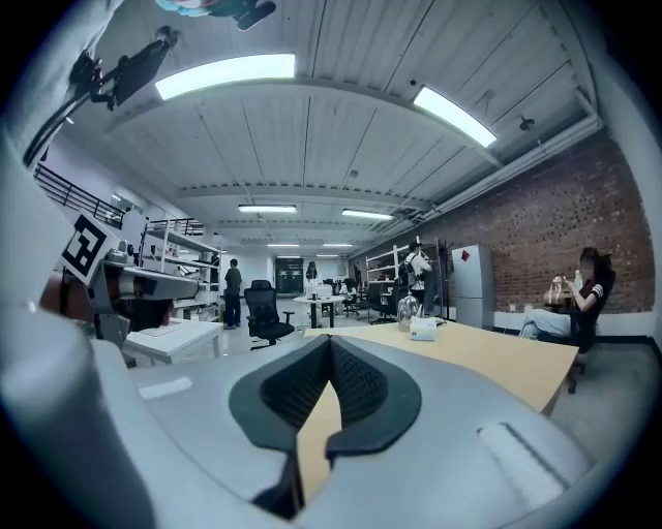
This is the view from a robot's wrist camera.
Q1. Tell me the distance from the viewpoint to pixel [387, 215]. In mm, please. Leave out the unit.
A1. 3321

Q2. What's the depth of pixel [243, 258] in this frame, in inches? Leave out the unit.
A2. 191.8

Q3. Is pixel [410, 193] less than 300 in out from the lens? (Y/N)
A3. Y

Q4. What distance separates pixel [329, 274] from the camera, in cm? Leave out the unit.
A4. 555.1

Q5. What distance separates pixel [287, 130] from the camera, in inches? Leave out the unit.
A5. 61.9

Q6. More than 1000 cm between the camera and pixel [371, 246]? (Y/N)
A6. N

